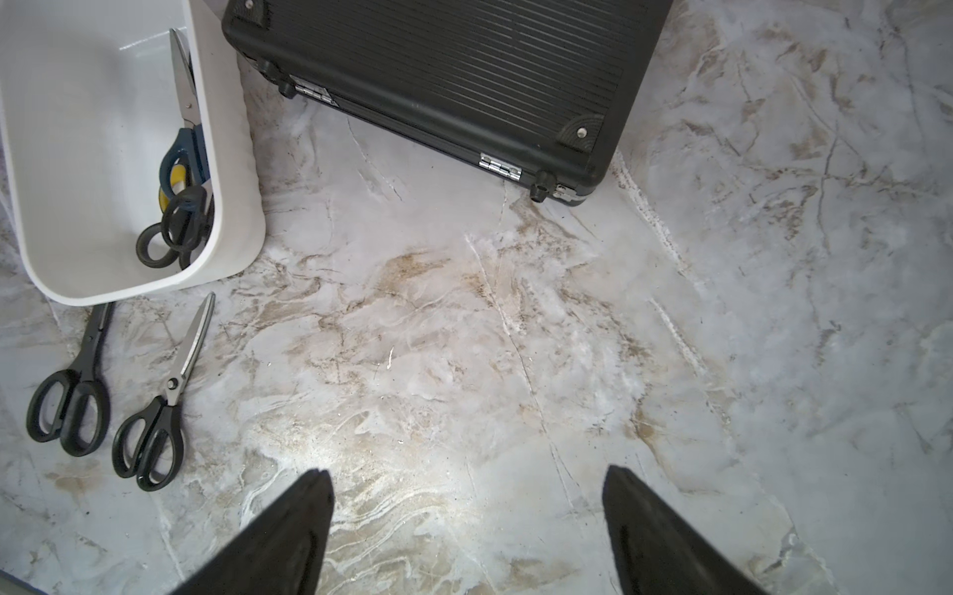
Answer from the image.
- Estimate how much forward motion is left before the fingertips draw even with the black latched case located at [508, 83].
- 196mm
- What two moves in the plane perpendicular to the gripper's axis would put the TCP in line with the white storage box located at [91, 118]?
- 334mm to the left, 87mm up
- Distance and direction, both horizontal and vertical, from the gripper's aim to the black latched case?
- 23mm to the right, 107mm up
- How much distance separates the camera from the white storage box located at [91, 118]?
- 291mm
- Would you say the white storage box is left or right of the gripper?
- left
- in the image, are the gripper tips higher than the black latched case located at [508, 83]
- no
